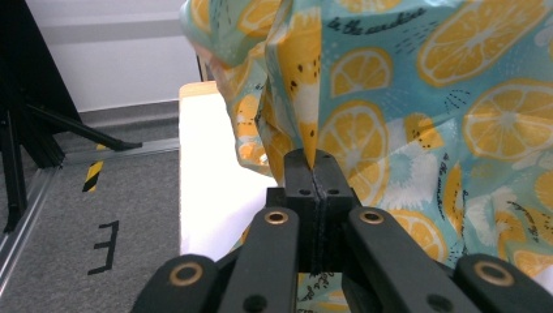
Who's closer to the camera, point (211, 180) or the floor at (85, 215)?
Point (211, 180)

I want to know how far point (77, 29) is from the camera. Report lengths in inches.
Approx. 48.1 inches

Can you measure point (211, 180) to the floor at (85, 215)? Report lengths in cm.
Approx. 99.6 centimeters

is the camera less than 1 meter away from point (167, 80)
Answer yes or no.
No

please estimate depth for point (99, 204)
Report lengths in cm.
Approx. 110.7 centimeters

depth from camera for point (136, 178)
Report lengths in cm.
Approx. 121.8 centimeters

